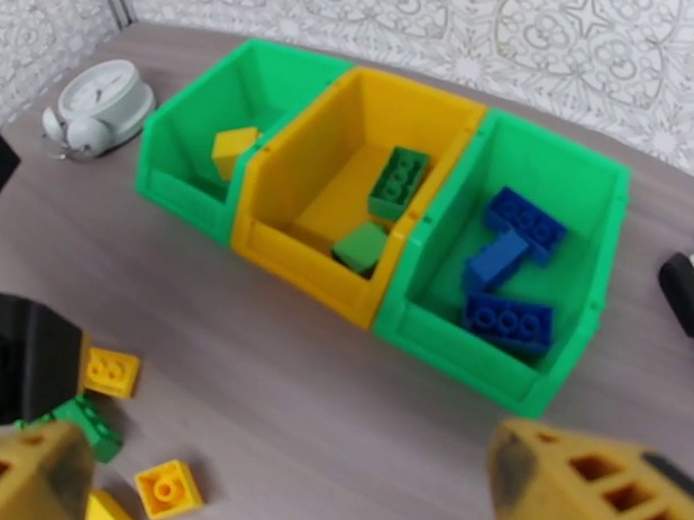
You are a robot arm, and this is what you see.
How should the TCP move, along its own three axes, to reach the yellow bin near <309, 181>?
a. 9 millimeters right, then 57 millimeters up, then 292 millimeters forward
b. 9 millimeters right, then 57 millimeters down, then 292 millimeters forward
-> b
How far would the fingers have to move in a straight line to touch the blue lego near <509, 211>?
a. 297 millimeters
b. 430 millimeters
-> a
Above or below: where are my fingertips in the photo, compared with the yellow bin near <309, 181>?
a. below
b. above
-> a
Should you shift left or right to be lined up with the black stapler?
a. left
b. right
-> b
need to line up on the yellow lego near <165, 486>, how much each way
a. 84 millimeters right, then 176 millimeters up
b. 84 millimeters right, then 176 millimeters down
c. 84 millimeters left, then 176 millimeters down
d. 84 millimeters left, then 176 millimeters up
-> c
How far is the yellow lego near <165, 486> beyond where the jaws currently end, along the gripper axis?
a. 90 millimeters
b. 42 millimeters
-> a
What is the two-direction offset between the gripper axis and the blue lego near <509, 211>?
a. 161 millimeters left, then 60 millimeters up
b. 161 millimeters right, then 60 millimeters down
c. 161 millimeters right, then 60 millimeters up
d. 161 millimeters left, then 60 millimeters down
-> b
